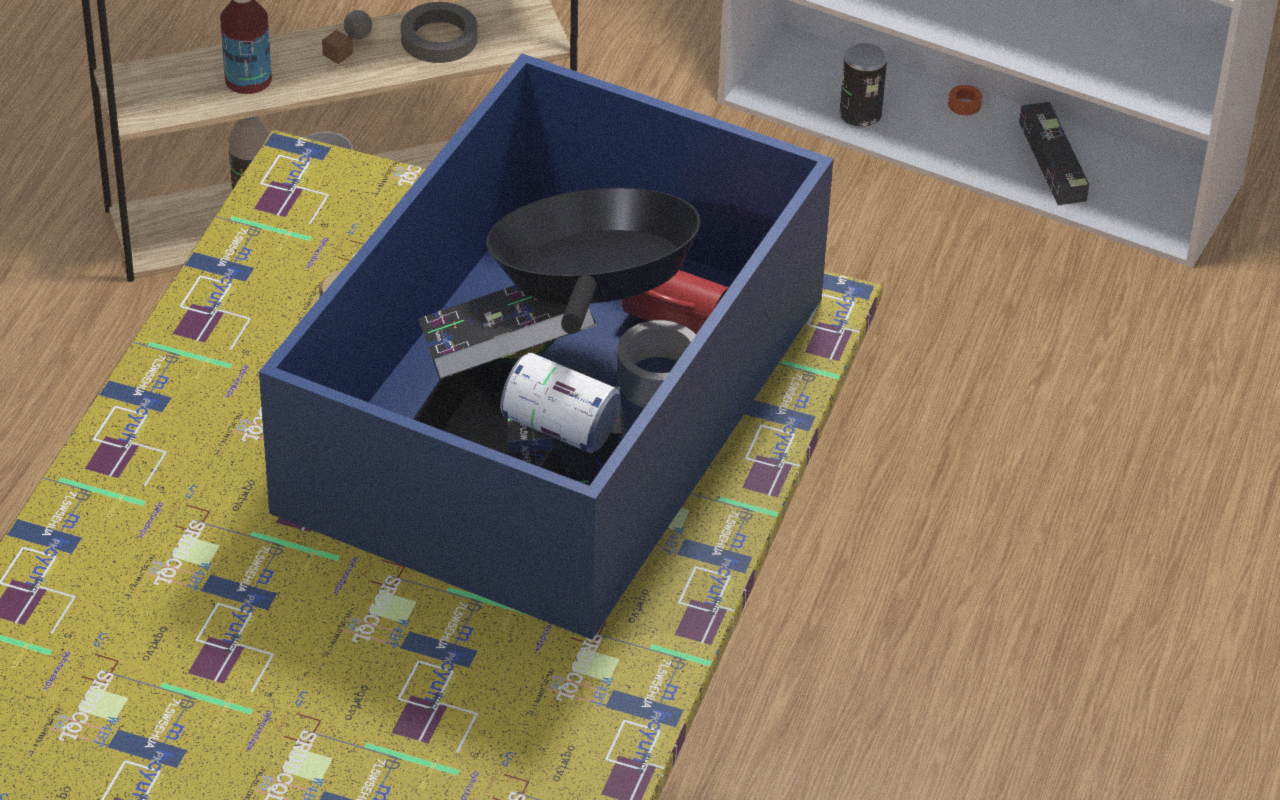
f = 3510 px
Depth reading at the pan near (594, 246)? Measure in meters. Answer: 3.97 m.
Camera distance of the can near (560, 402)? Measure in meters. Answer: 3.70 m.
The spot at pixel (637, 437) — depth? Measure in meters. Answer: 3.66 m.
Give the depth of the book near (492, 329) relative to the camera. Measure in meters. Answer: 3.85 m.
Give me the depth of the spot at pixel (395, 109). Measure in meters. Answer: 5.48 m.
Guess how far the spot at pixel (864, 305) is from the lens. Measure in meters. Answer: 4.14 m.
